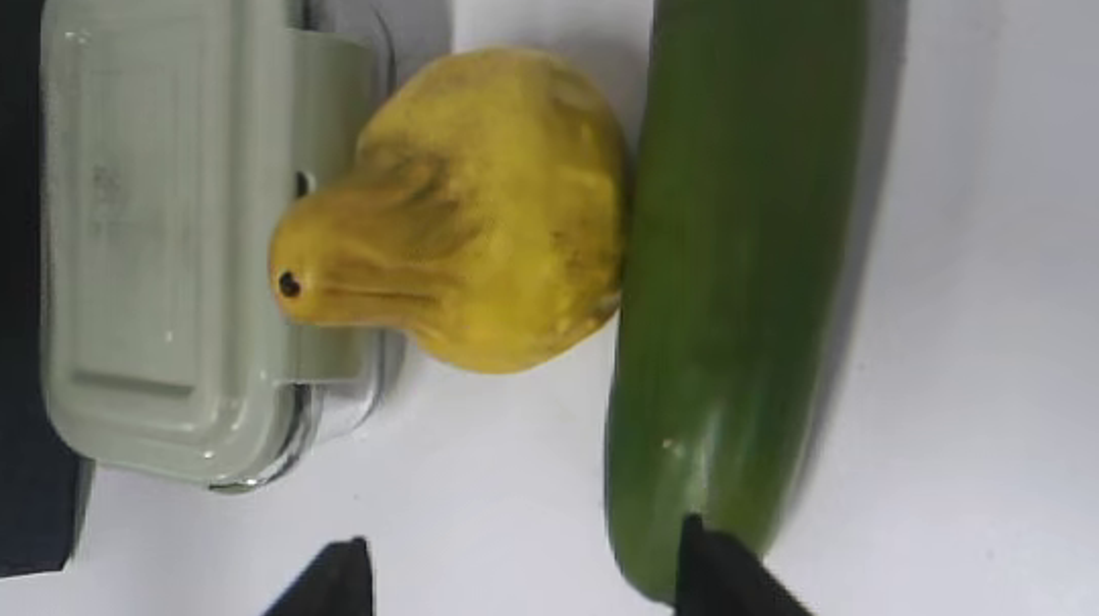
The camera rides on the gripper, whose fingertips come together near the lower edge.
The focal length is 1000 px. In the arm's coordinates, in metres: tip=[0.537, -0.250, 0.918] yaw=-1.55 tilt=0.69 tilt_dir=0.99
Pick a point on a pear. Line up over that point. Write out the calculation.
Pear: at (469, 212)
Where the gripper would land: (788, 487)
Error right in the picture ≈ -0.056 m
Error up in the picture ≈ 0.056 m
Picture right, in the arm's axes = (cos(yaw), sin(yaw)) = (cos(-1.55), sin(-1.55)) = (0.021, -1.000)
Picture up, in the arm's axes = (-sin(yaw), cos(yaw)) = (1.000, 0.021)
Move = error right × picture right + error up × picture up = -0.056 × (0.021, -1.000) + 0.056 × (1.000, 0.021) = (0.055, 0.057) m
Goal = tip + move = (0.537, -0.250) + (0.055, 0.057) = (0.592, -0.193) m
Length of the move = √(0.055² + 0.057²) = 0.079 m
Already lined up (within 0.02 m)? 0.079 ≥ 0.02, so no
